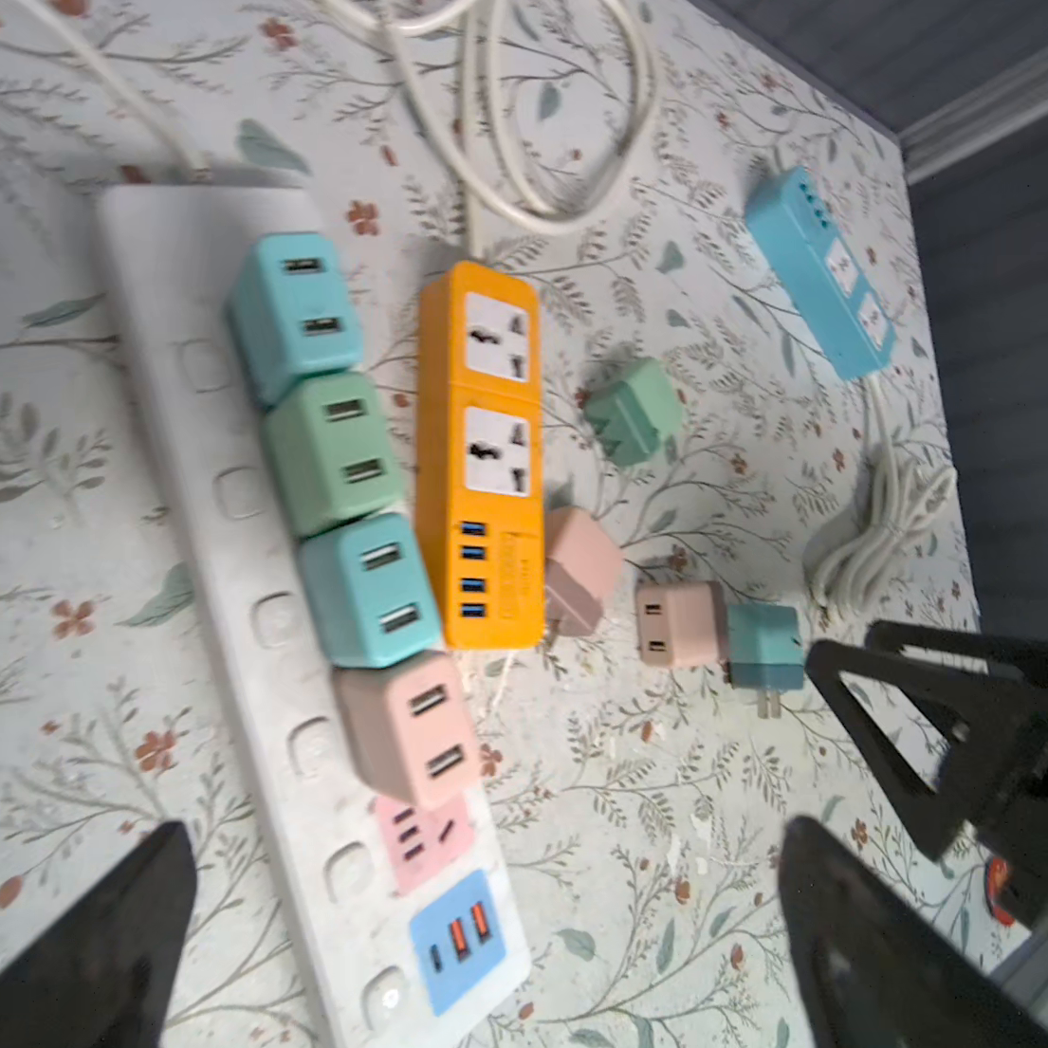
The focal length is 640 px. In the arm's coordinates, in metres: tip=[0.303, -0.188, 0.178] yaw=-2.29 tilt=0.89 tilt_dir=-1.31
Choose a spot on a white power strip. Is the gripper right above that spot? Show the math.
White power strip: pixel (206, 433)
Spot straight below the gripper: (245, 746)
Error right in the image: about -0.021 m
Error up in the image: about 0.093 m
Image right, in the arm's axes = (cos(yaw), sin(yaw)) = (cos(-2.29), sin(-2.29)) = (-0.659, -0.752)
Image up, in the arm's axes = (-sin(yaw), cos(yaw)) = (0.752, -0.659)
Move = error right * image right + error up * image up = -0.021 * (-0.659, -0.752) + 0.093 * (0.752, -0.659) = (0.084, -0.045) m
Goal = tip + move = (0.303, -0.188) + (0.084, -0.045) = (0.387, -0.233) m
Length of the move = sqrt(0.084^2 + (-0.045)^2) = 0.095 m
Lined up (within 0.02 m)? 0.095 >= 0.02, so no
